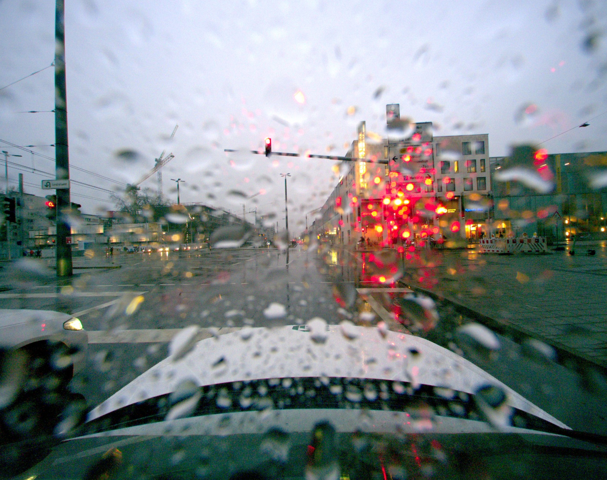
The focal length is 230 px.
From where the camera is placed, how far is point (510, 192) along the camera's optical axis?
46.7m

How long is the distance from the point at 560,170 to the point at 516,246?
5149cm

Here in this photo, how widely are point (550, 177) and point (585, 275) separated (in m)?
59.7

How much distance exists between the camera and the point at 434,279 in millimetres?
7840

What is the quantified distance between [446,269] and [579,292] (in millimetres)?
4621

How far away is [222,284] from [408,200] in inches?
1756

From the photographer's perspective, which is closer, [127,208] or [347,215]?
[347,215]

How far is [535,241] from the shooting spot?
14.6m

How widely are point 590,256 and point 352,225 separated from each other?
39.8 m

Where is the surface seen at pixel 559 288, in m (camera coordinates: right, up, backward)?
(6.19, -1.22, -5.60)

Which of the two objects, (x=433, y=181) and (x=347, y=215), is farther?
(x=347, y=215)

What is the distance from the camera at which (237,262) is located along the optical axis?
1498 cm

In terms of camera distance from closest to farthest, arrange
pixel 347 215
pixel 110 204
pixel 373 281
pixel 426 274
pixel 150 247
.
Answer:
pixel 373 281, pixel 426 274, pixel 110 204, pixel 347 215, pixel 150 247

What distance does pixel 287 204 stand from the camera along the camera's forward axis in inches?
1810

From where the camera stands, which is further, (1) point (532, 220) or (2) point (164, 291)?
(1) point (532, 220)

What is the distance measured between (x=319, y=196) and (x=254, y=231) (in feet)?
74.7

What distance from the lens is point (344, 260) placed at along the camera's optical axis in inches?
2216

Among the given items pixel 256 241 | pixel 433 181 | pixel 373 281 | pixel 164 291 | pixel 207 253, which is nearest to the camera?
pixel 164 291

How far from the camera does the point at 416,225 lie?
5072cm

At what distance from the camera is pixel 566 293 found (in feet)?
17.0

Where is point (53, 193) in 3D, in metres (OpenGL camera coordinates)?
(-11.17, 1.96, -9.98)

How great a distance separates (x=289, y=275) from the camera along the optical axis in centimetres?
981

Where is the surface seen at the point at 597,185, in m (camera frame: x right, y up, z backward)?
(59.72, 10.87, -46.87)
